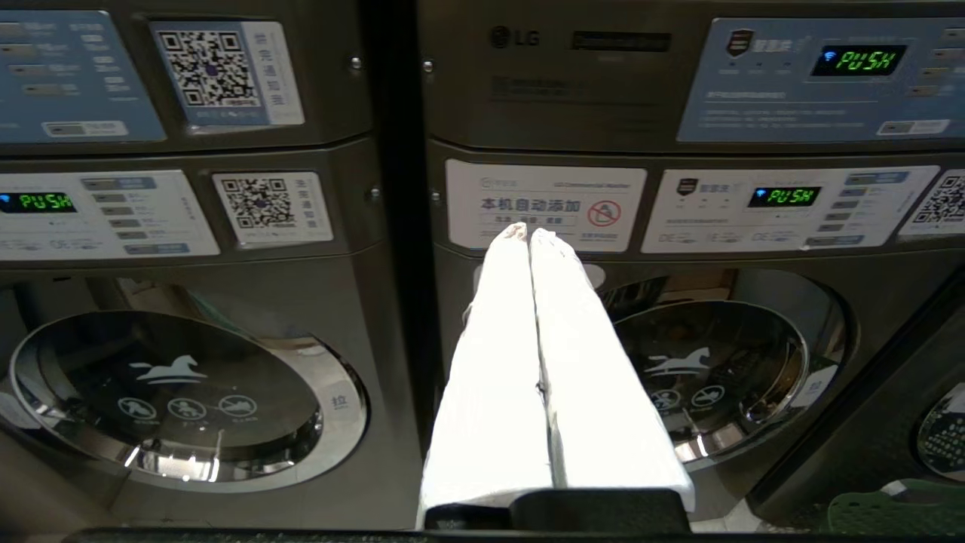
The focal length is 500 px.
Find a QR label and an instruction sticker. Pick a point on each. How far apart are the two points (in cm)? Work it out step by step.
QR label: at (206, 53), depth ≈ 39.6 cm
Instruction sticker: at (577, 200), depth ≈ 50.6 cm
Gap in the image plane ≈ 33.5 cm
Depth gap = 50.6 - 39.6 = 11.0 cm
Distance = √(gap in the image plane² + depth gap²) = √(33.5² + 11.0²) = 35.3 cm
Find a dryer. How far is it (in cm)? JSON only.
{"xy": [758, 225], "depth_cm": 53.2}
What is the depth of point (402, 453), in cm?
91.8
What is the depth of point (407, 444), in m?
0.909
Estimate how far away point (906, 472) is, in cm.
94.1
